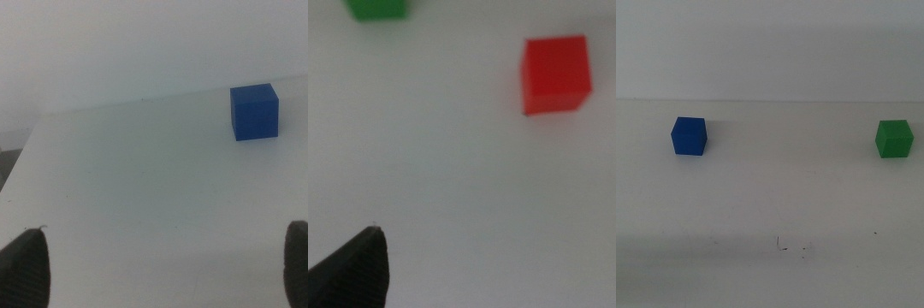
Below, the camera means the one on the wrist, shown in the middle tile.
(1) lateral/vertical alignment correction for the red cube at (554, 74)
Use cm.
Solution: 4.8 right, then 2.3 up
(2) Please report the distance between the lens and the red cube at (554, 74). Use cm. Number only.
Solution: 30.6
